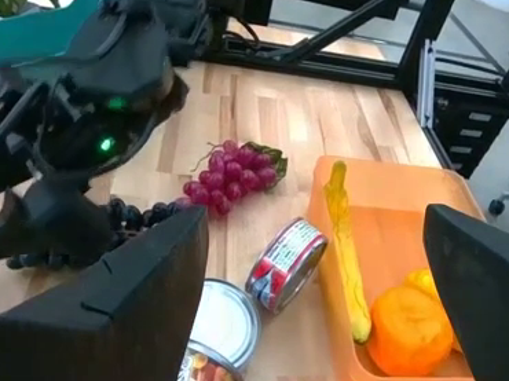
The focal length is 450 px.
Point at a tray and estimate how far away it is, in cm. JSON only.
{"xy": [392, 189], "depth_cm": 54.9}
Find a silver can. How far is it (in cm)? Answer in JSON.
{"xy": [285, 264], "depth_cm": 37.8}
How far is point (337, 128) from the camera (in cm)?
69.1
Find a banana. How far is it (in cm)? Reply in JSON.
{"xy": [334, 189], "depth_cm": 47.9}
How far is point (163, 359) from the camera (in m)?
0.077
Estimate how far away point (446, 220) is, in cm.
9.5
